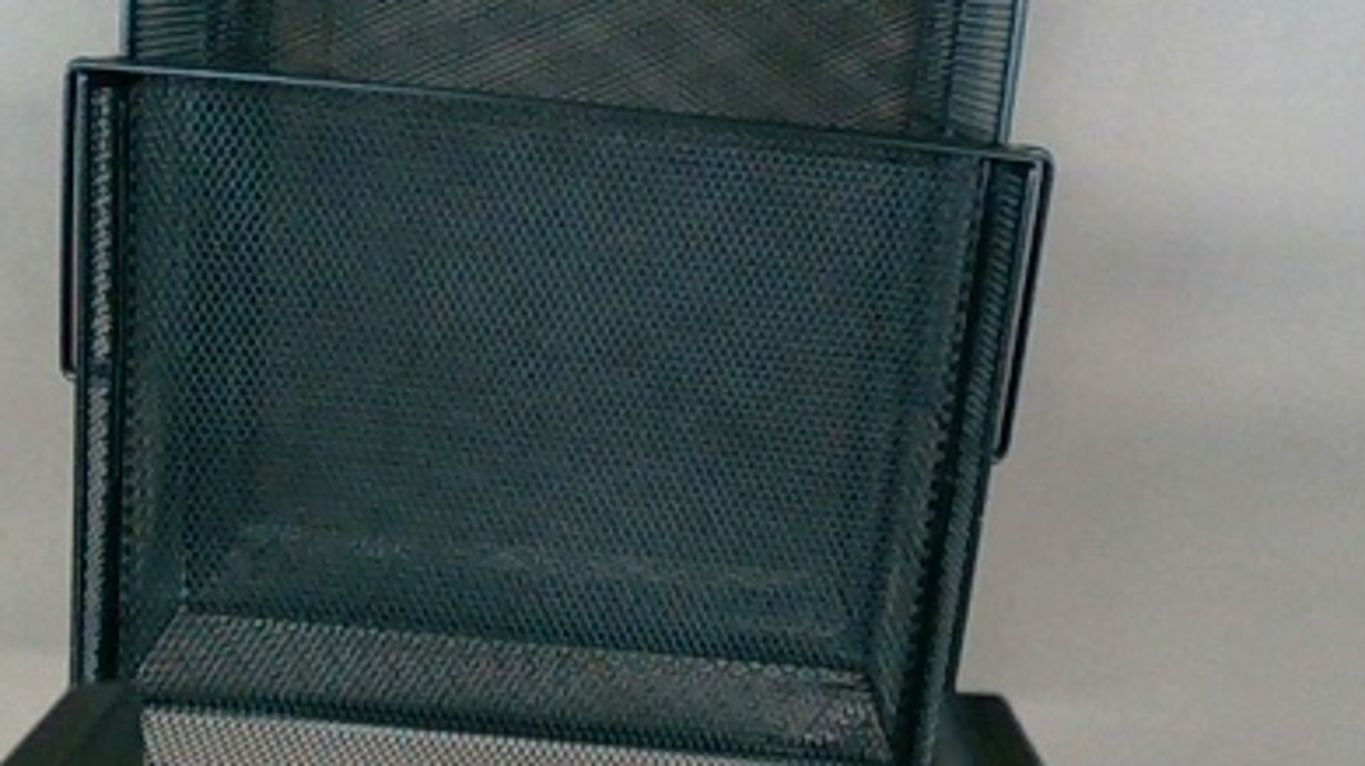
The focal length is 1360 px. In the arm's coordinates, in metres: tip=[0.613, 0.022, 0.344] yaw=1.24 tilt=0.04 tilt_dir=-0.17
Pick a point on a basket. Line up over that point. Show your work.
Basket: at (544, 438)
Spot straight below the gripper: (599, 253)
Error right in the picture: about -0.022 m
Error up in the picture: about -0.069 m
Picture right, in the arm's axes = (cos(yaw), sin(yaw)) = (cos(1.24), sin(1.24)) = (0.325, 0.946)
Picture up, in the arm's axes = (-sin(yaw), cos(yaw)) = (-0.946, 0.325)
Move = error right * picture right + error up * picture up = -0.022 * (0.325, 0.946) + (-0.069) * (-0.946, 0.325) = (0.058, -0.043) m
Goal = tip + move = (0.613, 0.022) + (0.058, -0.043) = (0.671, -0.021) m
Distance to move = sqrt(0.058^2 + (-0.043)^2) = 0.072 m
Lined up before moving (within 0.02 m)? 0.072 >= 0.02, so no
